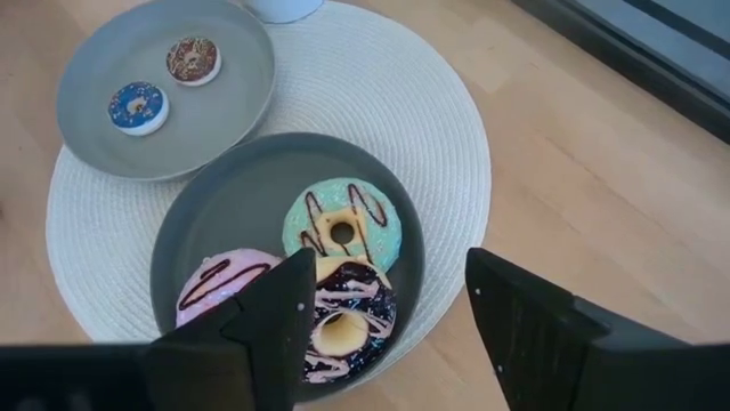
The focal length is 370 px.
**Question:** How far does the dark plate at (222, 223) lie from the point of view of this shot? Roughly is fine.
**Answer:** 11 inches

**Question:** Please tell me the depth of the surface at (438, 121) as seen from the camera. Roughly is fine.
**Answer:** 12 inches

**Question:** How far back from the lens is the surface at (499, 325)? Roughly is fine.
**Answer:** 3 inches

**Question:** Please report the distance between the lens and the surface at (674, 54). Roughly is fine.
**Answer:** 12 inches

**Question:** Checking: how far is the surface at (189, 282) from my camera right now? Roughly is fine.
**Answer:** 10 inches

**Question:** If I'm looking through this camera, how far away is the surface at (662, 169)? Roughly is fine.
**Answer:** 11 inches

